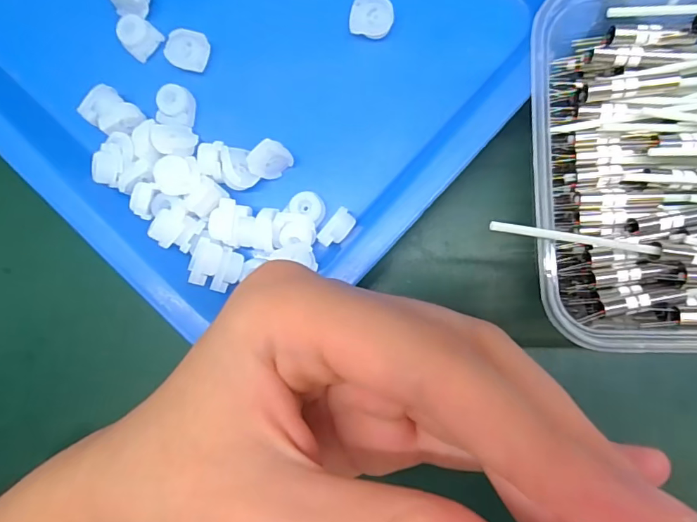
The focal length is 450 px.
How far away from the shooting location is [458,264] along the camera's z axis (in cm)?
20.0

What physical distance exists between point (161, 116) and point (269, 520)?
0.608 ft

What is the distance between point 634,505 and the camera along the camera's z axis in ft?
0.195

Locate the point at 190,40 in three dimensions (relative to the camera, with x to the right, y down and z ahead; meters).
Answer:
(-0.072, -0.101, 0.213)

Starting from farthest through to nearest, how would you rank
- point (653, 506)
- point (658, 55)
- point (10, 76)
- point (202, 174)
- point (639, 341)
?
point (10, 76)
point (202, 174)
point (658, 55)
point (639, 341)
point (653, 506)

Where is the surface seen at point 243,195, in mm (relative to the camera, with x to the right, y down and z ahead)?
(-47, -29, 207)

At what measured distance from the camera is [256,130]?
0.217m

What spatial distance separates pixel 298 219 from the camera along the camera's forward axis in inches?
7.75

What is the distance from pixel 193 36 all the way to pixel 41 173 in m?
0.090

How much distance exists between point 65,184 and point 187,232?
0.057 metres

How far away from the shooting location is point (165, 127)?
0.683 ft

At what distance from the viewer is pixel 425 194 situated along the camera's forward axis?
17.6cm

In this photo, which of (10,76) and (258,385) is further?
(10,76)

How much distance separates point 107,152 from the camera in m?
0.208

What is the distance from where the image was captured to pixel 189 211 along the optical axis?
197 millimetres

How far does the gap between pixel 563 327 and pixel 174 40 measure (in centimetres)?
20.3

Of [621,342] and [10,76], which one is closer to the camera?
[621,342]

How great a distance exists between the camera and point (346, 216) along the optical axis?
0.637 ft

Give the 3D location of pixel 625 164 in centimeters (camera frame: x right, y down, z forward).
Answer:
(9.6, -3.4, 15.6)

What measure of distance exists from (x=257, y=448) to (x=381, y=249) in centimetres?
9.8

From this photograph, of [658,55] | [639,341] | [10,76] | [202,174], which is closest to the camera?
[639,341]
